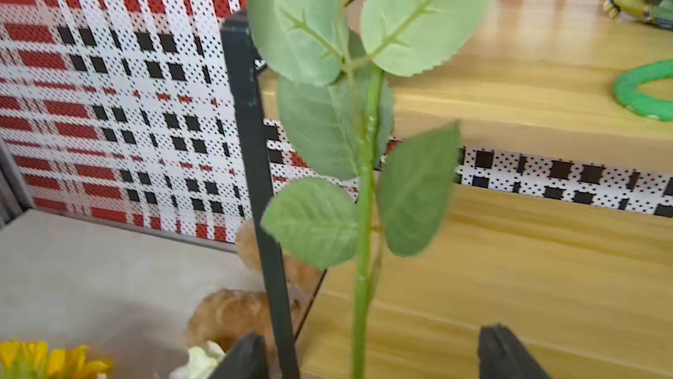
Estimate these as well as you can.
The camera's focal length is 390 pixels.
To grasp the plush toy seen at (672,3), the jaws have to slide right.
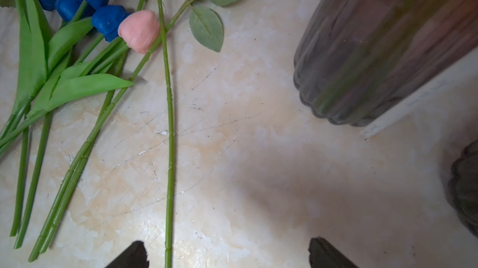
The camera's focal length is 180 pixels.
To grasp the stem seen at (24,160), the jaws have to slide left.
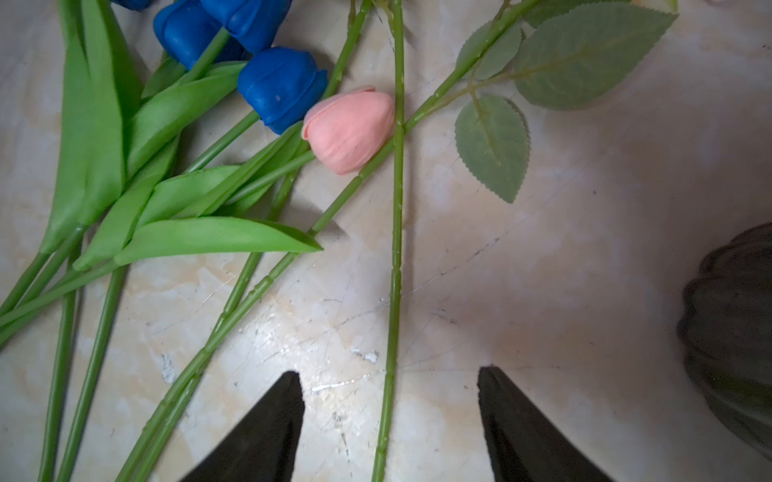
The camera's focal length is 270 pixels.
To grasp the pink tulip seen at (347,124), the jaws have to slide left.
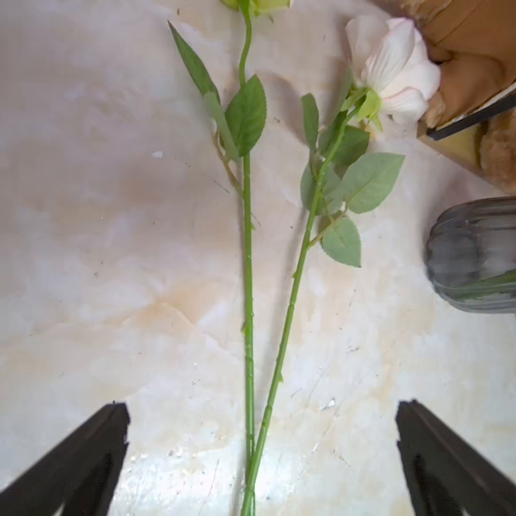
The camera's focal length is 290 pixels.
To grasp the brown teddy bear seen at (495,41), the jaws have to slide right.
